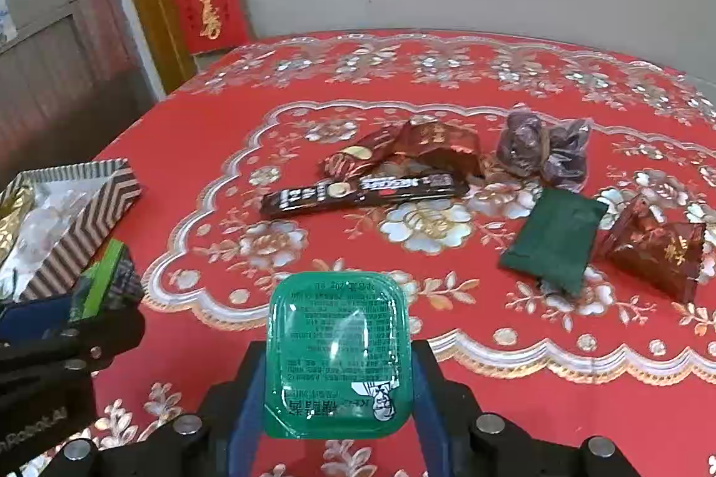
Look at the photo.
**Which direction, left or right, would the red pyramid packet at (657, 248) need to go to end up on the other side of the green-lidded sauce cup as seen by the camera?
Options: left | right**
left

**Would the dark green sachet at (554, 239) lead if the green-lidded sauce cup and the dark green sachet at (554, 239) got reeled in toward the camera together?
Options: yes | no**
no

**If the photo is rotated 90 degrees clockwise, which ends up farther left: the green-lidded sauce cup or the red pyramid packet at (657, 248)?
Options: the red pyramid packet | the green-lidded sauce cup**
the green-lidded sauce cup

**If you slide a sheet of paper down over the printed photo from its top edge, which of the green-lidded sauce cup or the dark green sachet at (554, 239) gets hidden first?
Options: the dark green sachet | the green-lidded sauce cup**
the dark green sachet

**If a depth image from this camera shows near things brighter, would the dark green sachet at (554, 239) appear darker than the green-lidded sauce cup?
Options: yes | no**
yes

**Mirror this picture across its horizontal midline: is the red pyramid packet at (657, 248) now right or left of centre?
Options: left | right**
right

